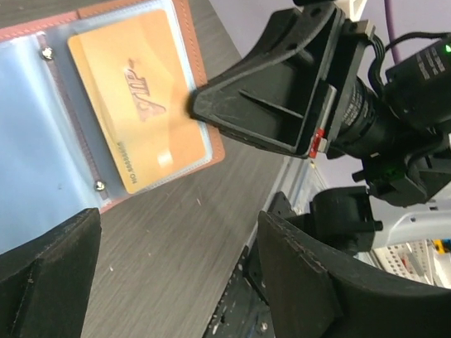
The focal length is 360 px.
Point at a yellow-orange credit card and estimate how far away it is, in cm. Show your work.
Location: (126, 55)
Opposite edges: (115, 23), (166, 176)
Span in the image = sqrt((166 - 115)**2 + (176 - 23)**2) = 161 px
Physical span ~ 7.7 cm
Distance from the camera = focal length * physical span / span in the image = 360 * 7.7 / 161 = 17.2 cm
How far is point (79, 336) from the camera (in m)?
0.121
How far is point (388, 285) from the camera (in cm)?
6.8
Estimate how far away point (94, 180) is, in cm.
17.3
